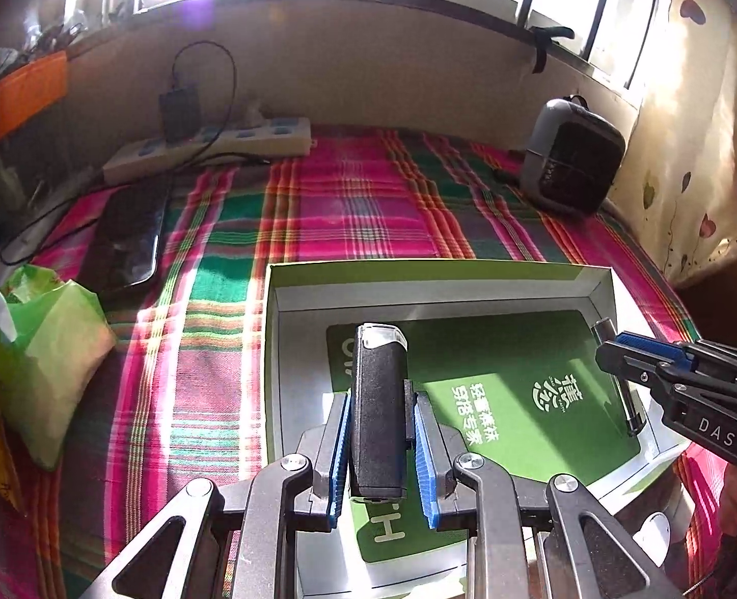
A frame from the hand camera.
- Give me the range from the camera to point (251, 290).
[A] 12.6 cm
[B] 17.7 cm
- B
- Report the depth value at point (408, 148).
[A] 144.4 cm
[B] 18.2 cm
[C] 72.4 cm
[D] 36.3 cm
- D
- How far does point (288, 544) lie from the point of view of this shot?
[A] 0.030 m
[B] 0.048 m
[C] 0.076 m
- B
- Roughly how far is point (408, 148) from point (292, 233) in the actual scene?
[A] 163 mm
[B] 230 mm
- B
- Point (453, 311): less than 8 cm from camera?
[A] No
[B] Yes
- A
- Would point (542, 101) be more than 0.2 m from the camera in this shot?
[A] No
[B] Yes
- B
